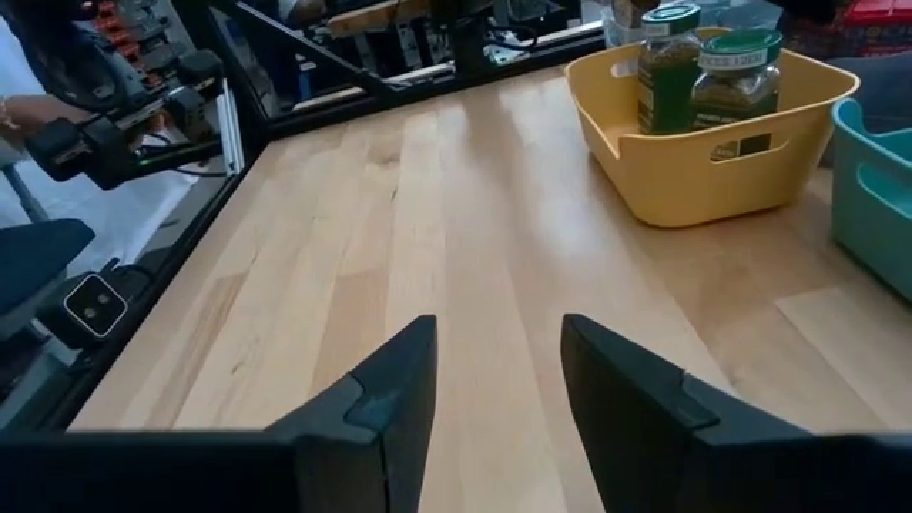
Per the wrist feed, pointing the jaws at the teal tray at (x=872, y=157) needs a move up.
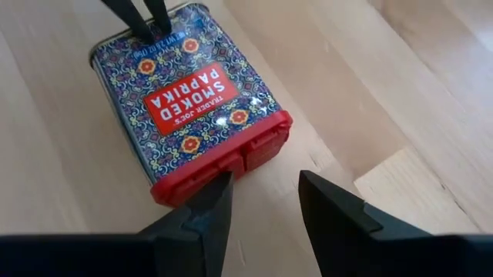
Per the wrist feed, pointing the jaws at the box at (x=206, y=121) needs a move up.
